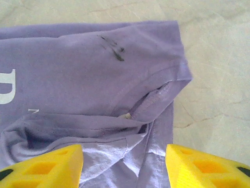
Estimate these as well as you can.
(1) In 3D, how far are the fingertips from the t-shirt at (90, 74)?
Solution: ~9.1 centimeters
